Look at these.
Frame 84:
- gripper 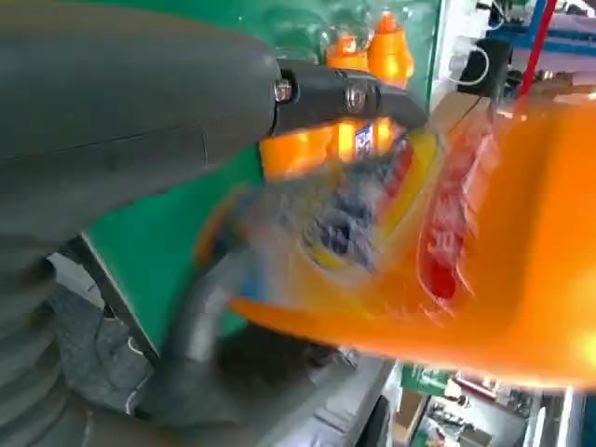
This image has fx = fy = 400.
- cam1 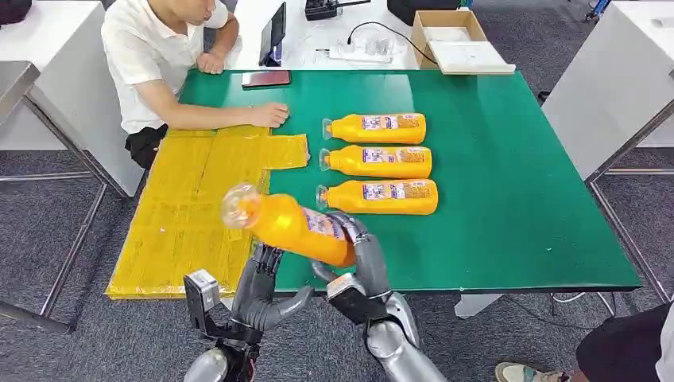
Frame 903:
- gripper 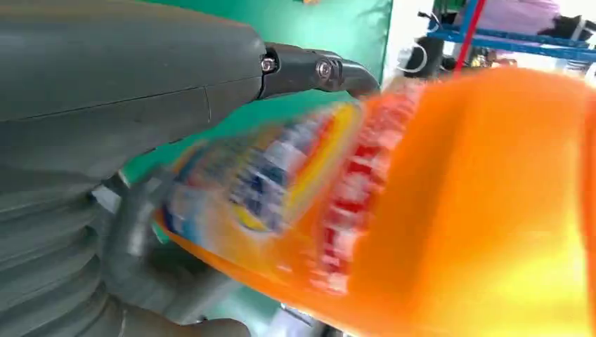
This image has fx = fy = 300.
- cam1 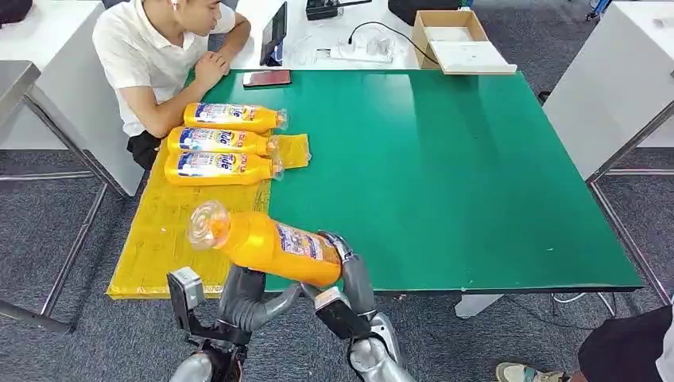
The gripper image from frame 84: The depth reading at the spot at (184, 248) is 36.6 centimetres.
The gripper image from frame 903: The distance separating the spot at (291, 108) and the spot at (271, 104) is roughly 5.3 centimetres.
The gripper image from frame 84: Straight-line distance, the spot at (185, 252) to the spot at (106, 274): 7.3 centimetres.
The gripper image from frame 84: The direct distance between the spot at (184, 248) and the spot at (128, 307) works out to 6.7 centimetres.
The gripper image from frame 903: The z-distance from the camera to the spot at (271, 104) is 44.8 centimetres.
